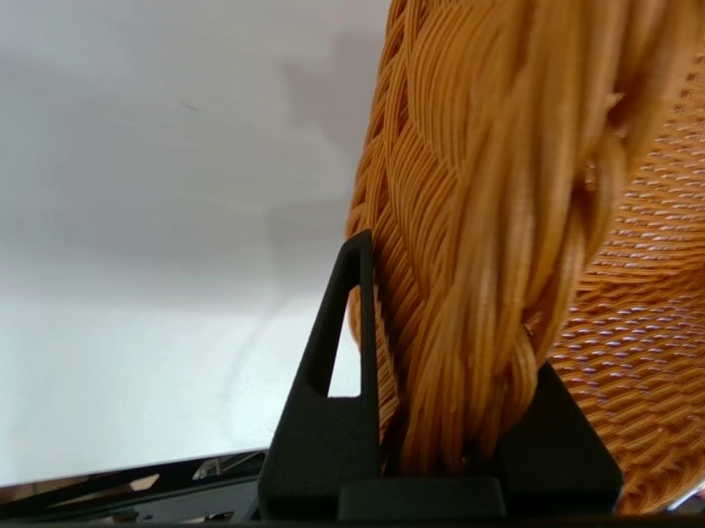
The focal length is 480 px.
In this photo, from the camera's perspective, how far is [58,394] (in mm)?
231

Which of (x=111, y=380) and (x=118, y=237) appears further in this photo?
(x=111, y=380)

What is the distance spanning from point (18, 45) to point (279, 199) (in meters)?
0.107

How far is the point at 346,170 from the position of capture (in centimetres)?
23.1

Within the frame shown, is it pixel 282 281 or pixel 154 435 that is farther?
pixel 154 435

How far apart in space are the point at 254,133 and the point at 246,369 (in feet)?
0.479

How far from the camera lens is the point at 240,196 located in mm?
213

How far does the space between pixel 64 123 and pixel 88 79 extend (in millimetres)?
17

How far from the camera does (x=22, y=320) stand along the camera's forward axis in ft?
0.656

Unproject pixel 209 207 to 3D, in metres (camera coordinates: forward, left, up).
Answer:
(0.209, 0.062, 0.024)

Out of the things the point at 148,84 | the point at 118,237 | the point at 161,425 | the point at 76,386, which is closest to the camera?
the point at 148,84

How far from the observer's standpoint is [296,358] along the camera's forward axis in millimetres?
300

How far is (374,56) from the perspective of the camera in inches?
7.95

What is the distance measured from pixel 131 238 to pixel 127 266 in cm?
1.4

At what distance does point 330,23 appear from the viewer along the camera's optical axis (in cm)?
18.5

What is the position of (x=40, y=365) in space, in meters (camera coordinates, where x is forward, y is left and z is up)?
(0.217, 0.140, -0.046)

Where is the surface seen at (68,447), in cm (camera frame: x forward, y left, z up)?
(25.5, 15.0, -9.8)

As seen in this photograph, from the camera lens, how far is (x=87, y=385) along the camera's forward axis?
0.773ft

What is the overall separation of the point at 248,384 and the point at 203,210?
0.128 m

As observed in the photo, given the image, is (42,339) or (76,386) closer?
(42,339)

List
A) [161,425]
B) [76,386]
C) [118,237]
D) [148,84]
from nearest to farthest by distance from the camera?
[148,84], [118,237], [76,386], [161,425]

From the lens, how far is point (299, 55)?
0.614 ft
